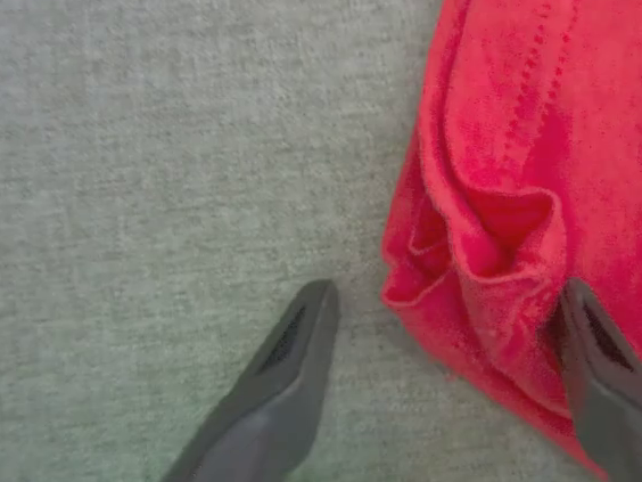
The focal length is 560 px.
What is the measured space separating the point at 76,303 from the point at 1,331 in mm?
14

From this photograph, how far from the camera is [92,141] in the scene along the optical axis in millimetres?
111

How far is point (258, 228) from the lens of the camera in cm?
10.4

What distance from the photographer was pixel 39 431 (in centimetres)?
10.5

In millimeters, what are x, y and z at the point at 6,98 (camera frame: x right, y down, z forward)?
(-58, -27, 115)

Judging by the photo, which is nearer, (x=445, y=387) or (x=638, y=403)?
(x=638, y=403)

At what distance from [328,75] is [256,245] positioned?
34 mm

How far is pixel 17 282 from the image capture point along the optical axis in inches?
4.31

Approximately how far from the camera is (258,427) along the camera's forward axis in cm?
7.7

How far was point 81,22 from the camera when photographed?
0.379 feet

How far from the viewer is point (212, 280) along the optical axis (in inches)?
4.09

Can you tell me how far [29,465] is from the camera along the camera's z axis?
0.344 ft

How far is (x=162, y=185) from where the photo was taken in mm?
108

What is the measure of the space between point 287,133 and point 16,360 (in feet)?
0.21

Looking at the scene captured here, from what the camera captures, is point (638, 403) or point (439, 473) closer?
point (638, 403)

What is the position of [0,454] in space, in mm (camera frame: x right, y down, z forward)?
(-56, 38, 106)

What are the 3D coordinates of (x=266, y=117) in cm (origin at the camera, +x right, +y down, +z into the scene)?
(-1.0, -2.3, 10.7)

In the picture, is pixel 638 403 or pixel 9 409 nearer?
pixel 638 403

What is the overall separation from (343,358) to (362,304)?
0.033 ft

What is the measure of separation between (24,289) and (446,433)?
0.261 feet
